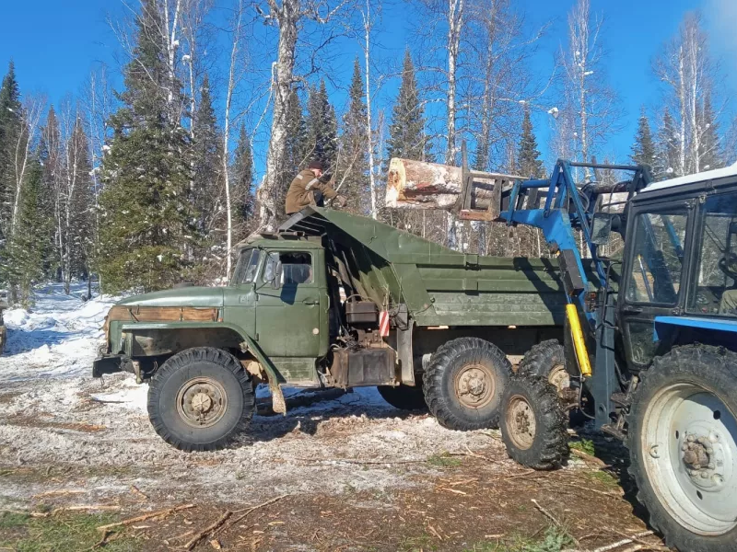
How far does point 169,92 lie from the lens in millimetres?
18146

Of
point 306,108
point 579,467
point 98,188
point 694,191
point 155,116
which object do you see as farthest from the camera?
point 98,188

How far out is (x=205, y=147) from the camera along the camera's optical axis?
21010 millimetres

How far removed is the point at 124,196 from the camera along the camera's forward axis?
18442mm

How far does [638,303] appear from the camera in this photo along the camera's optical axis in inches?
186

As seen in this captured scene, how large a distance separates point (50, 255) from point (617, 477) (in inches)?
1431

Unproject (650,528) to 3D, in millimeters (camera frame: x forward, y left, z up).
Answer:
(4301, -2098, -1884)

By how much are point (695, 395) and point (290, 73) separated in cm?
964

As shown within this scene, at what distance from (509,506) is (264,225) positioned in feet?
25.2

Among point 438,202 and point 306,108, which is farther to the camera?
point 306,108

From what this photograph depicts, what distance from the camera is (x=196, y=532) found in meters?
4.06

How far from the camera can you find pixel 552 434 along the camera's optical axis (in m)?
5.44

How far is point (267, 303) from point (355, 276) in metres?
1.70

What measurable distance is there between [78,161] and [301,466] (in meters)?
35.5

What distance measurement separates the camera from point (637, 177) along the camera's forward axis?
650 cm

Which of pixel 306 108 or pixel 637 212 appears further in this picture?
pixel 306 108

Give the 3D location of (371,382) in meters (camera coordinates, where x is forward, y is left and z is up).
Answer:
(7.17, -0.04, -1.35)

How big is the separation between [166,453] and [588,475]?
4.33m

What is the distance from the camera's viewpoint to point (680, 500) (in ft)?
13.0

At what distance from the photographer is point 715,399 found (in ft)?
12.4

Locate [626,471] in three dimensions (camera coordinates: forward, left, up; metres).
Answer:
(5.63, -2.52, -1.91)

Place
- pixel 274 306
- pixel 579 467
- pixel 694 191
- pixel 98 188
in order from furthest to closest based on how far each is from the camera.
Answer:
pixel 98 188 > pixel 274 306 > pixel 579 467 > pixel 694 191

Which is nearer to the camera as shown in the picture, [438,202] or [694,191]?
[694,191]
